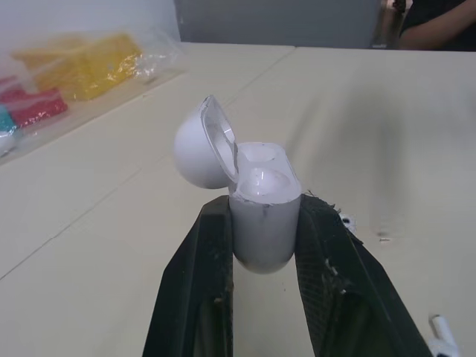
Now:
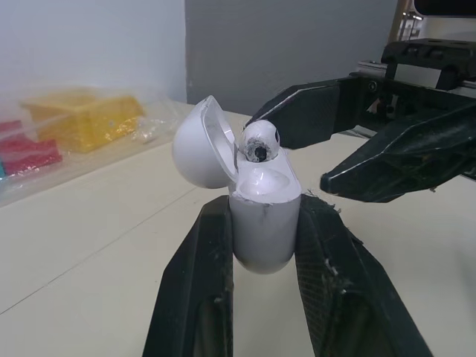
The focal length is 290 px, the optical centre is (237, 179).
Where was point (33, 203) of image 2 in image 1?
[51, 147]
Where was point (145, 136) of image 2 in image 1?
[147, 73]
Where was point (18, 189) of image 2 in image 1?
[33, 137]
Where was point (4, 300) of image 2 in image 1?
[50, 228]
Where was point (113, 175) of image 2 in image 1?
[123, 113]
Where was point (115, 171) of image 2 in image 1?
[125, 110]
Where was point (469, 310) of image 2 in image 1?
out of view
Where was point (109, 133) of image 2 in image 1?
[111, 73]
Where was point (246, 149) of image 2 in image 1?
moved
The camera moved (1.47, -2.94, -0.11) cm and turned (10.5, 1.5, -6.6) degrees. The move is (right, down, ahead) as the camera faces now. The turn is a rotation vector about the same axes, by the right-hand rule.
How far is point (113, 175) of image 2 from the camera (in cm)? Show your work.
Same point in image 1: (123, 113)
Lens distortion: small
With the camera's turn undone = (123, 113) rotated by (-10.5, -1.5, 6.6) degrees = (123, 154)
Parallax in y = 154 - 175 = -21 px
Pixels from centre = 154 - 179 = -25 px
Depth = (focal length · move down - pixels from centre · move ahead) / parallax = (290 · (-2.94) - (-25) · (-0.11)) / (-21) = (-852.6 - 2.75) / (-21) = -855.35 / (-21) = 40.7 cm
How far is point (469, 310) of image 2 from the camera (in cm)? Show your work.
Same point in image 1: out of view, so can't triangulate
Depth ≈ 21.9 cm
